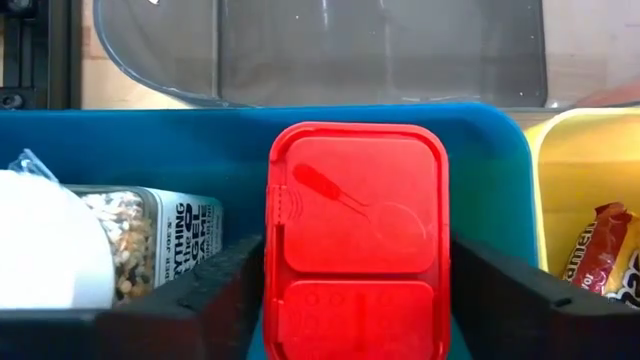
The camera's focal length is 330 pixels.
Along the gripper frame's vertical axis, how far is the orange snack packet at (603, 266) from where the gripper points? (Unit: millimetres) down by 24 millimetres
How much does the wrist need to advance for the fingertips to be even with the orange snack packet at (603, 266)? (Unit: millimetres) 20 millimetres
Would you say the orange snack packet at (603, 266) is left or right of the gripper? right
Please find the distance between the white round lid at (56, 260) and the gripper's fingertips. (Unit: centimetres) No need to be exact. 8 centimetres
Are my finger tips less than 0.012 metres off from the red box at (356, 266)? no
